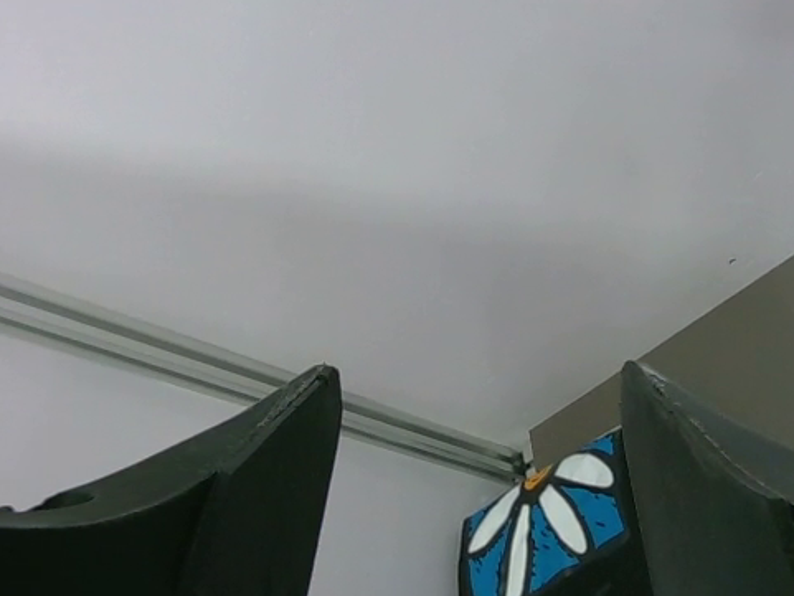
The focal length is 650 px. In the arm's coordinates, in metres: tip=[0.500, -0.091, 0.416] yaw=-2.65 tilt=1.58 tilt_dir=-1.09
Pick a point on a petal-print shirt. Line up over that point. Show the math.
Petal-print shirt: at (553, 550)
Going straight down, the gripper lands: right of the image
Offset right in the image: about -0.266 m
Offset up in the image: about 0.104 m
Image right, in the arm's axes = (cos(yaw), sin(yaw)) = (cos(-2.65), sin(-2.65)) = (-0.882, -0.472)
Image up, in the arm's axes = (-sin(yaw), cos(yaw)) = (0.472, -0.882)
Move = offset right * image right + offset up * image up = -0.266 * (-0.882, -0.472) + 0.104 * (0.472, -0.882) = (0.284, 0.034) m
New position = tip + move = (0.500, -0.091) + (0.284, 0.034) = (0.784, -0.057) m
Length of the move = sqrt(0.284^2 + 0.034^2) = 0.286 m
Already lined up (within 0.02 m)? 0.286 >= 0.02, so no
